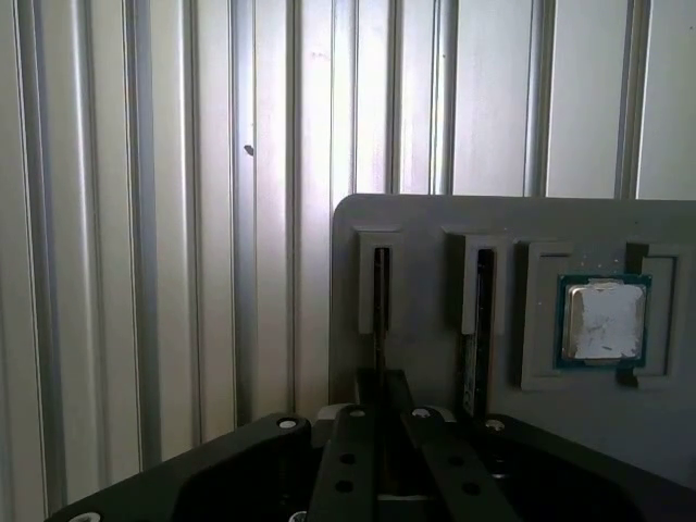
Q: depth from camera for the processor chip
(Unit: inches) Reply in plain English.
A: Roughly 6.3 inches from the viewpoint.
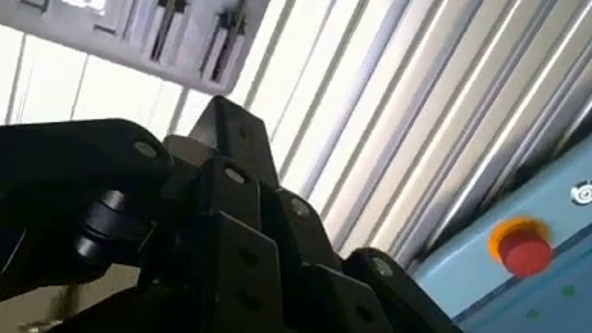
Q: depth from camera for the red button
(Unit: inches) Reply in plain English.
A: Roughly 14.4 inches from the viewpoint.
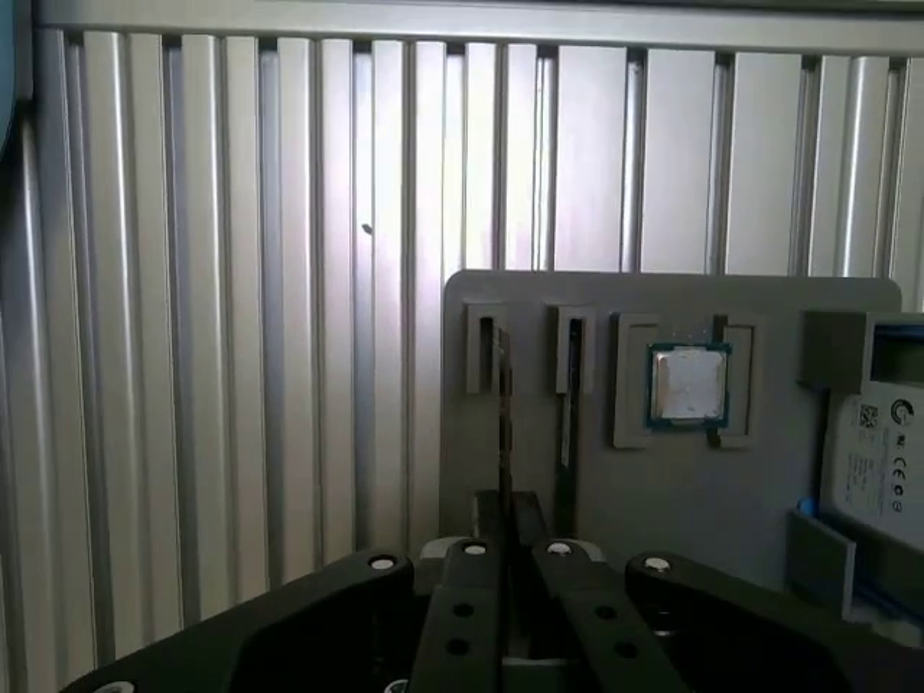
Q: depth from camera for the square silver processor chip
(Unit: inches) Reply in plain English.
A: Roughly 9.4 inches from the viewpoint.
